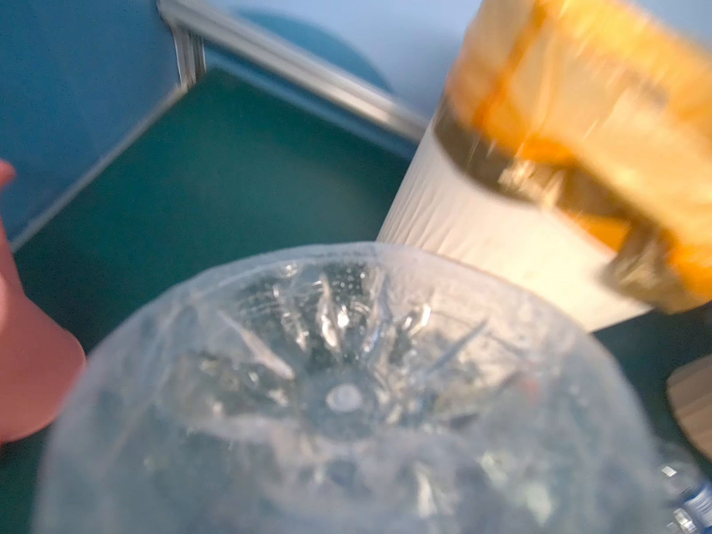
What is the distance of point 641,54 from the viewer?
297mm

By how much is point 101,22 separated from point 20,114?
0.142 metres

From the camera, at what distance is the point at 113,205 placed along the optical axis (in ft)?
1.122

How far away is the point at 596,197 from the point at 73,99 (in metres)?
0.514

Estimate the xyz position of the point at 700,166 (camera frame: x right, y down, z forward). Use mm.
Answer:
(147, -40, 136)

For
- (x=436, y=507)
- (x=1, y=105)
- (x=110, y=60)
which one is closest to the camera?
(x=436, y=507)

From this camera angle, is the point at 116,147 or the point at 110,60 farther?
the point at 116,147

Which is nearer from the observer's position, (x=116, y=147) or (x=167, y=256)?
(x=167, y=256)

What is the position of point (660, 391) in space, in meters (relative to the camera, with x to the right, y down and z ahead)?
(0.520, 0.199, 0.509)

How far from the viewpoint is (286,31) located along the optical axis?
48.9 cm

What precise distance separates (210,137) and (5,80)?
0.197m

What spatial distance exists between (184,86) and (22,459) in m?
0.523

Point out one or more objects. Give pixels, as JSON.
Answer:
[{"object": "clear bottle", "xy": [345, 397]}]

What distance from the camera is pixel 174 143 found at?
0.417m

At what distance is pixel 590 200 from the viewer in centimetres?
17.3

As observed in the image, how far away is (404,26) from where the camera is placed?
0.456 meters

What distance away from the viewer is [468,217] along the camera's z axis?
0.722 ft

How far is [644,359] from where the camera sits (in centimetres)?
53.7
